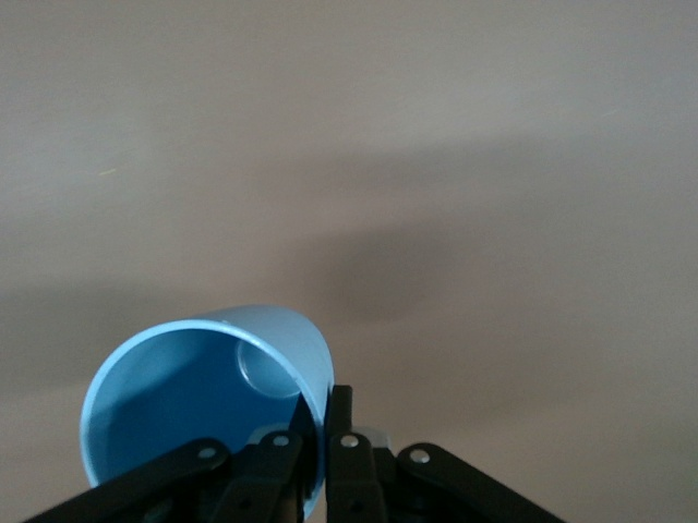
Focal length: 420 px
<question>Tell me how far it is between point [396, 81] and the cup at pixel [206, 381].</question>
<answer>approx. 272 millimetres</answer>
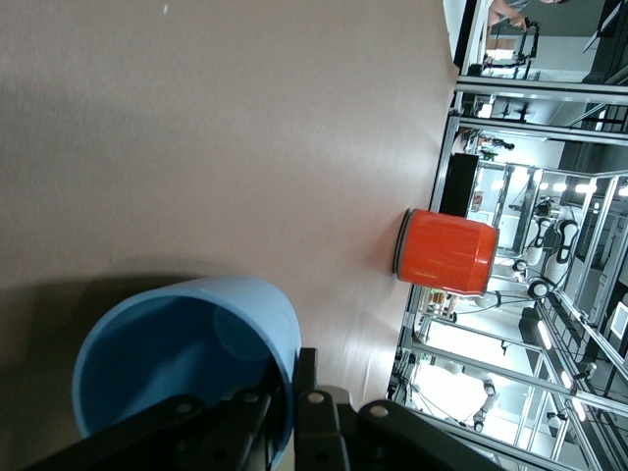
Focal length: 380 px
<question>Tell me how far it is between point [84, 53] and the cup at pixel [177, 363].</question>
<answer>approx. 142 millimetres</answer>
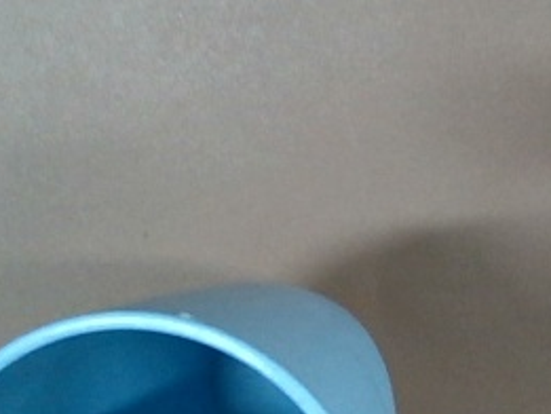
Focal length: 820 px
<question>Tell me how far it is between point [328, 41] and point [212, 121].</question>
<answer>approx. 44 millimetres</answer>
